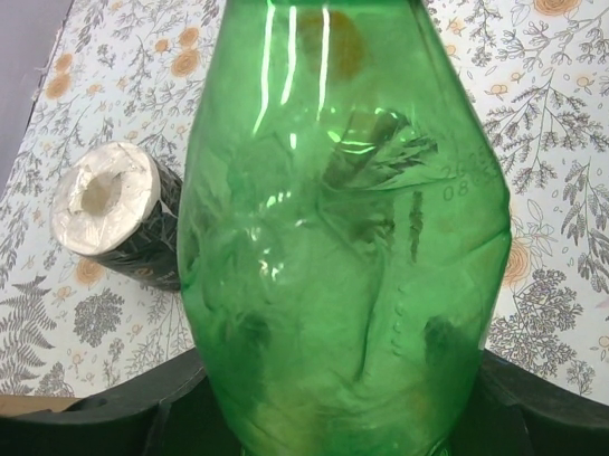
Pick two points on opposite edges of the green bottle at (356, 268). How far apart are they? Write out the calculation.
Actual size ≈ 5.4 cm
Endpoints: (180, 268), (503, 268)
Size in pixels = 503 − 180 = 323 px
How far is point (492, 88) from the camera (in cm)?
39.0
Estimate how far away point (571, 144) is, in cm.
35.4
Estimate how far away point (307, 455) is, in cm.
7.3
